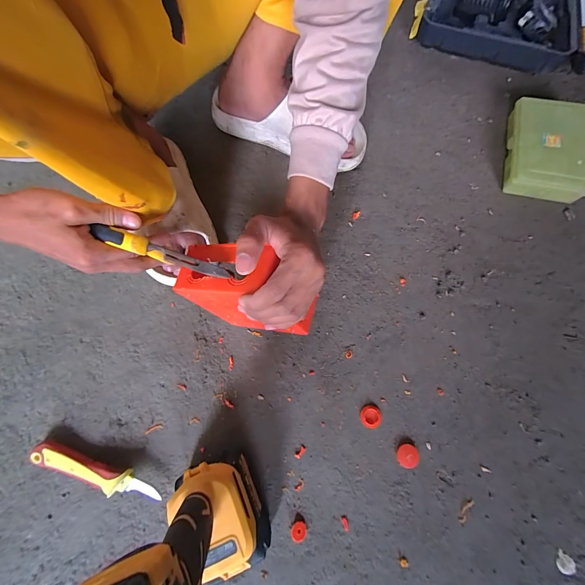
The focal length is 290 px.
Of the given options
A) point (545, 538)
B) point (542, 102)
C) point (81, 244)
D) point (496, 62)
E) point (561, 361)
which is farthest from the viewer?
point (496, 62)

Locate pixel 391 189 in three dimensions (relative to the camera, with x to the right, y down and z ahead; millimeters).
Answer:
(168, -175, 490)

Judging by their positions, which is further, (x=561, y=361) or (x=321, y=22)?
(x=561, y=361)

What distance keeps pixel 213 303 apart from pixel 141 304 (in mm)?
167

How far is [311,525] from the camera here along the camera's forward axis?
0.35 m

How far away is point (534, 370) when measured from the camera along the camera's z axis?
0.40 meters

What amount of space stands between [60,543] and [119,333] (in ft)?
0.82

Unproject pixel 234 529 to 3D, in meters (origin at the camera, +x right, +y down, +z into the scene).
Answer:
(-0.056, 0.228, 0.279)

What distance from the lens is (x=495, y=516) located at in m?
0.35

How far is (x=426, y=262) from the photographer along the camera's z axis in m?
0.45

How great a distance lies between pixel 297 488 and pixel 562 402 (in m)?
0.36

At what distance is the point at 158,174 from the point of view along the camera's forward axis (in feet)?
1.02

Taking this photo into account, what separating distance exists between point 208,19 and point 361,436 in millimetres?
540

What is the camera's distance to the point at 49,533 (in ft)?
1.14

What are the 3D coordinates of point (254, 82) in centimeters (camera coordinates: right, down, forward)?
(-5.3, -29.8, 41.0)

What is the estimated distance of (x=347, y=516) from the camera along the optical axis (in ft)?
1.16

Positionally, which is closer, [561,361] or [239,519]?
[239,519]

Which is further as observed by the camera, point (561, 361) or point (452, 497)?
point (561, 361)

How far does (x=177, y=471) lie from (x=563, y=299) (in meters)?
0.59

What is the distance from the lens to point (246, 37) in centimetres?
38.2

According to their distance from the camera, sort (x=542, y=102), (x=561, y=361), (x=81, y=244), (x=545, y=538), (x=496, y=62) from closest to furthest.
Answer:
(x=81, y=244), (x=545, y=538), (x=561, y=361), (x=542, y=102), (x=496, y=62)

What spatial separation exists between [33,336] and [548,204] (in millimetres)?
829

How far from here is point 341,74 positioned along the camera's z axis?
0.956 ft
